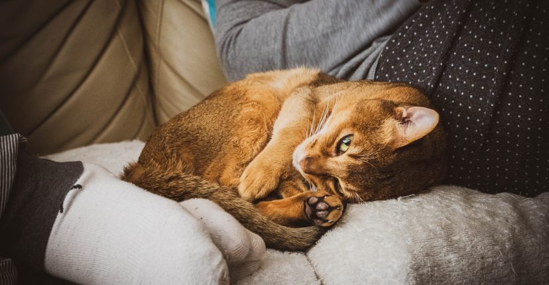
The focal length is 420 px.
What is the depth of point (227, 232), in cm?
28.2
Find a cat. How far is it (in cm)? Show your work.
Position in the image: (294, 150)
Opposite edges: (126, 166), (442, 137)
Size in pixels = sqrt((442 - 126)^2 + (166 - 137)^2) = 317 px
True size: about 29.0 cm
Depth = focal length * true size / size in pixels = 420 * 29.0 / 317 = 38.4 cm
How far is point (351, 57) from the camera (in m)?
0.504
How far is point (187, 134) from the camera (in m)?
0.388
